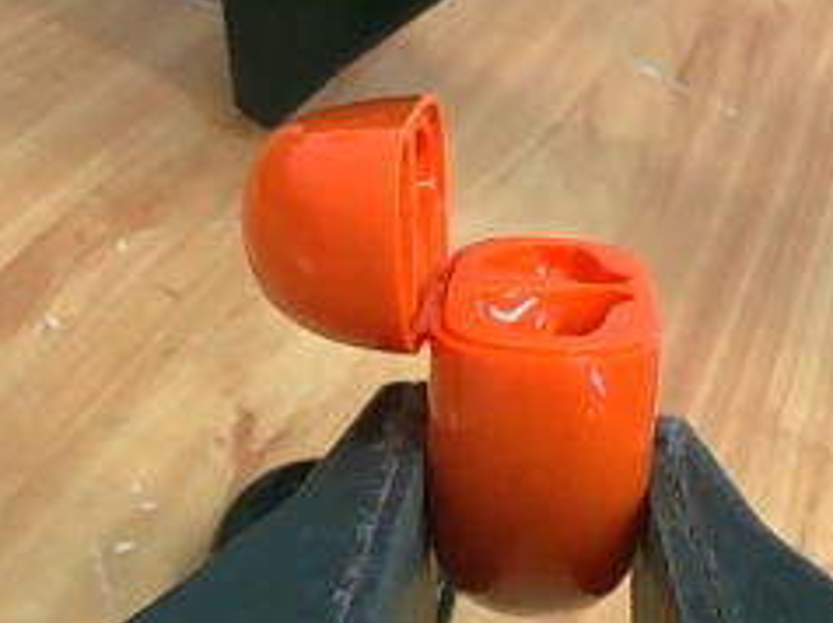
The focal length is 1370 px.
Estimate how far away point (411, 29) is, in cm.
42.8
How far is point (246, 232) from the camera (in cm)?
12.2
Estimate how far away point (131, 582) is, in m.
0.264
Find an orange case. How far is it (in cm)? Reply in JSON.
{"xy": [540, 330], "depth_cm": 11.6}
